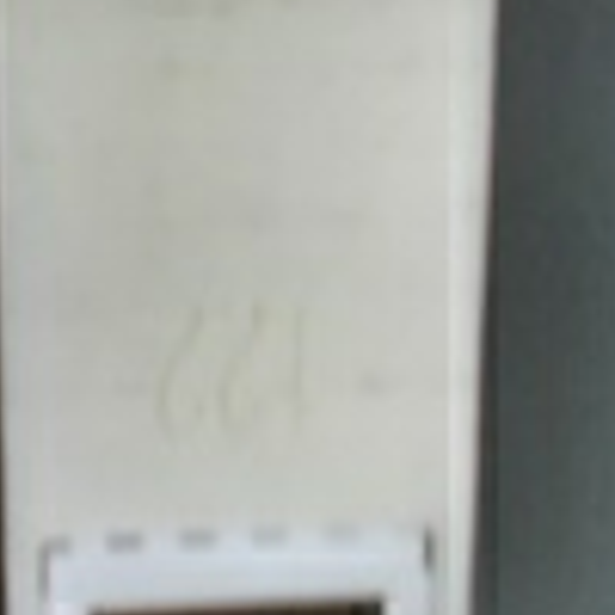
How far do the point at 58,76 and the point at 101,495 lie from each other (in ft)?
0.05

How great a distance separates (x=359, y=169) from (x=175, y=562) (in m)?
0.02

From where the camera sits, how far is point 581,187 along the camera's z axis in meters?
0.10

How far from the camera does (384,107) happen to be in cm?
6.1

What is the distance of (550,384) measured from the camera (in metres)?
0.10

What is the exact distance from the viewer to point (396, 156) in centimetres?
6.2

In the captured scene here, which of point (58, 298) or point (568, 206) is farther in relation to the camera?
point (568, 206)

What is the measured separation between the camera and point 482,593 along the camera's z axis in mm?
104

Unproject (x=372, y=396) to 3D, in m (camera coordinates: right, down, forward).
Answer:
(0.004, 0.003, 0.064)

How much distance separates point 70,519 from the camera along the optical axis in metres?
0.06

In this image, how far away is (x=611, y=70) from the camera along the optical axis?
98mm

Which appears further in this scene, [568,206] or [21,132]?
[568,206]

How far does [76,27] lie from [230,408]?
17 millimetres

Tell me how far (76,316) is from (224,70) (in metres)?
0.01

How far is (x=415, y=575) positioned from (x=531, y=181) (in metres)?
0.04

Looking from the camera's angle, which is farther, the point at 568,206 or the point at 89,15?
the point at 568,206

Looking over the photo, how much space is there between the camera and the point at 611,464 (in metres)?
0.10

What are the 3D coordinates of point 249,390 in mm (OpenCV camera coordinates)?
(-4, 3, 62)

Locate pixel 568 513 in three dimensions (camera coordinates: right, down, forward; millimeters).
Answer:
(26, 12, 104)

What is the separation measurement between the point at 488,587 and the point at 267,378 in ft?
0.16

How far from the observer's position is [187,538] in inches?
2.48
